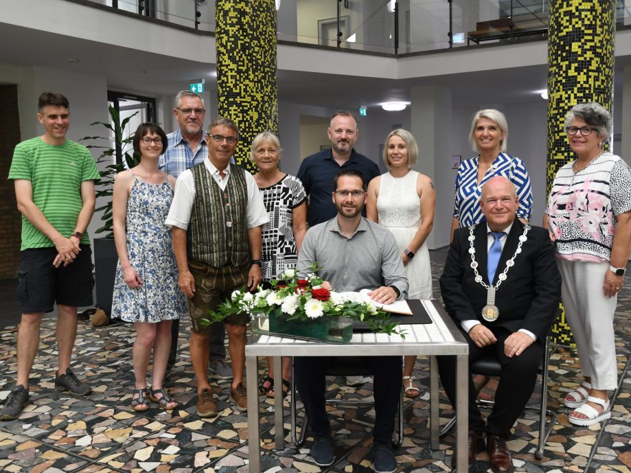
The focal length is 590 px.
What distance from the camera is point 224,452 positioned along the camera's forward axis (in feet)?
10.1

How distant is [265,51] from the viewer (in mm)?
5664

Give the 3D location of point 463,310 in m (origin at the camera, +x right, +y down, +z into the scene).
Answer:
(0.77, 0.38, 3.03)

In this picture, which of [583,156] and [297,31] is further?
[297,31]

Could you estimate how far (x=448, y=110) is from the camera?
11.8m

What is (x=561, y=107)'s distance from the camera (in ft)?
16.0

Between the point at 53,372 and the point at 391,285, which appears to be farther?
the point at 53,372

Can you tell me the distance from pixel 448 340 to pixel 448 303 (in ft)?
2.66

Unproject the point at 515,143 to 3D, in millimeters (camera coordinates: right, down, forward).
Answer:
(5079, -2374, 14896)

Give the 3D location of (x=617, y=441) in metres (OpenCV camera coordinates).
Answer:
(1.61, 1.09, 3.11)

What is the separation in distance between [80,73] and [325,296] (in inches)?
328

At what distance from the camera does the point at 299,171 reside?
13.5 feet

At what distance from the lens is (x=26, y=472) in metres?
2.89

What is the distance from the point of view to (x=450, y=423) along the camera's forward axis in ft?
10.7

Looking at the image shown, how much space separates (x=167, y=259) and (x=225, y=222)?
46 cm

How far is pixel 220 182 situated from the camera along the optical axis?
11.4 ft

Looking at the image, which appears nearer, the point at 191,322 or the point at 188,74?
the point at 191,322

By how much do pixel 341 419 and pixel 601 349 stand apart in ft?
5.13

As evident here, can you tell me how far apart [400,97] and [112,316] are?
10644mm

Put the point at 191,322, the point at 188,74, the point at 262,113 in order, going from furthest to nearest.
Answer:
the point at 188,74
the point at 262,113
the point at 191,322

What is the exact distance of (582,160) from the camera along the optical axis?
3407 millimetres

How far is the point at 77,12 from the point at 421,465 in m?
6.37

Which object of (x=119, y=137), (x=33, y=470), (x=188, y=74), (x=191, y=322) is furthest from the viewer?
(x=188, y=74)
